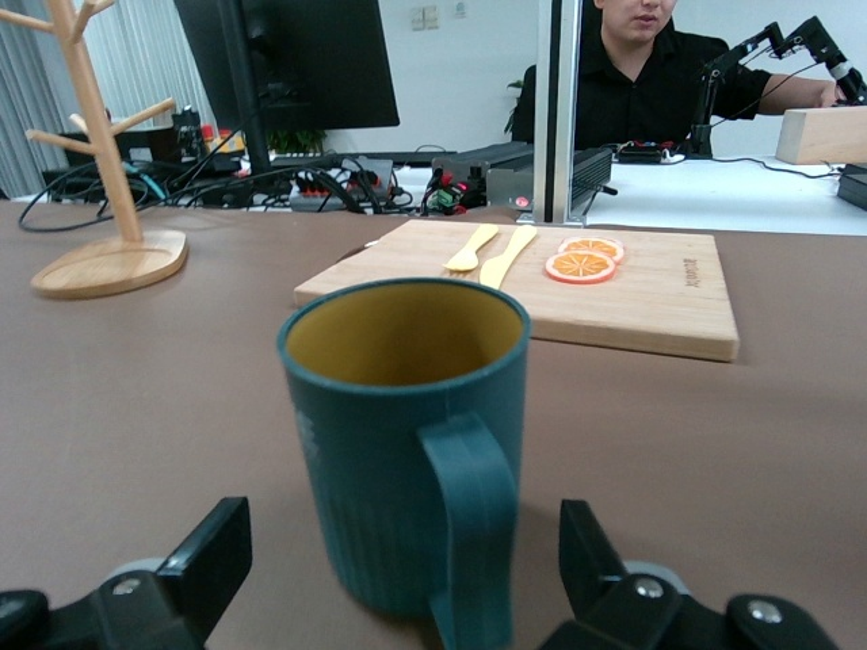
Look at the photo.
Question: How far should I advance the hand so its fingertips are level with the dark teal cylindrical mug at pixel (408, 366)? Report lengths in inches.
Answer: Around 2.2 in

Question: Compared with the jaws, is the orange slice at pixel (579, 267) on the left or the right?
Answer: Right

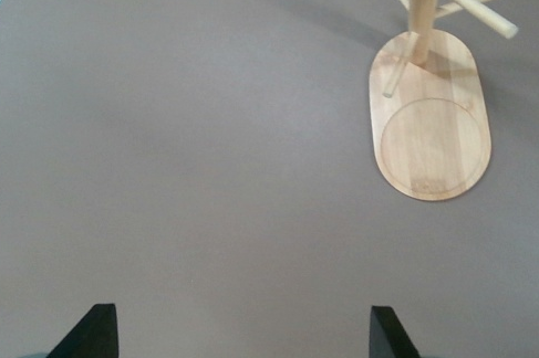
Question: How far should I advance the hand so its fingertips are level with the wooden peg stand at pixel (427, 105)? Report lengths in inches.
Answer: Around 15.1 in

Question: Compared with the jaws, is the wooden peg stand at pixel (427, 105) on the left or the right?
Answer: Right

